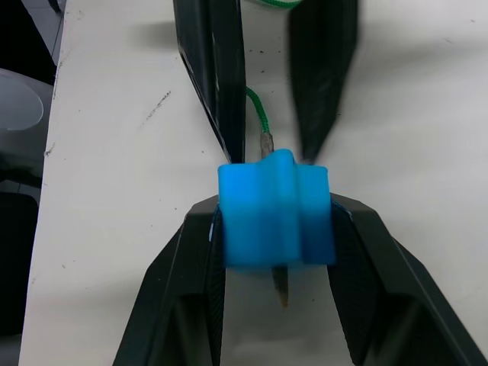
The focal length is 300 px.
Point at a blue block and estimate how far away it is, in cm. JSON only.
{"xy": [275, 198], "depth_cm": 7.5}
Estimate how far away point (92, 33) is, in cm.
13.4
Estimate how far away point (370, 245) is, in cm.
6.5
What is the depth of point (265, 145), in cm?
10.4
